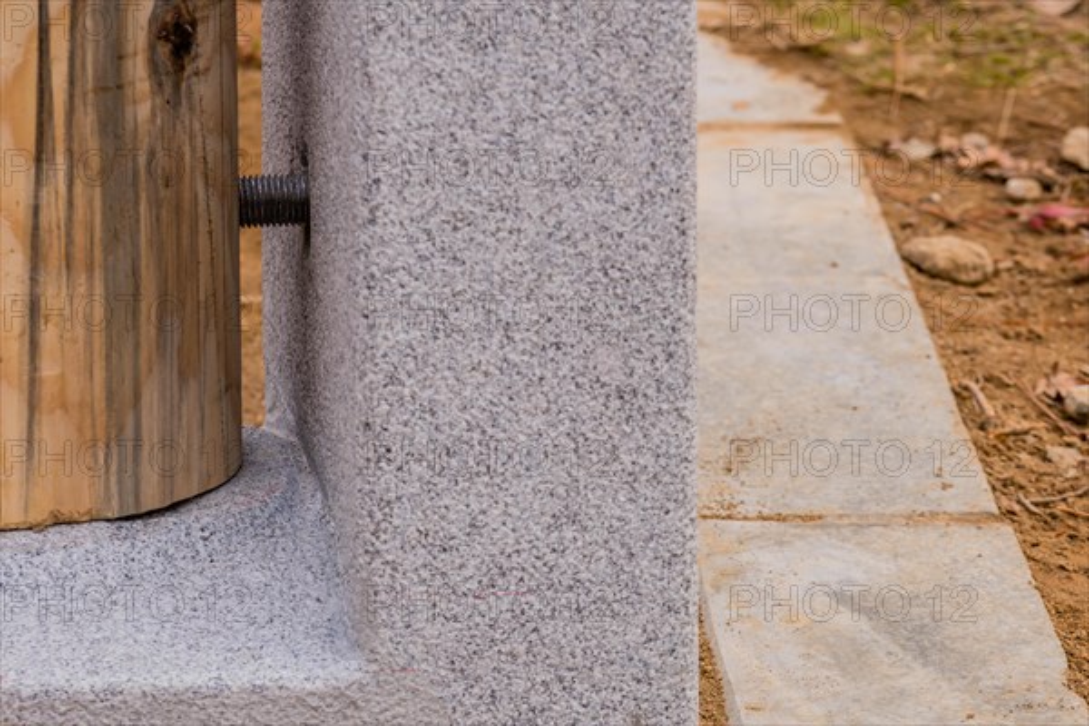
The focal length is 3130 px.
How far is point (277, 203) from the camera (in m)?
4.124
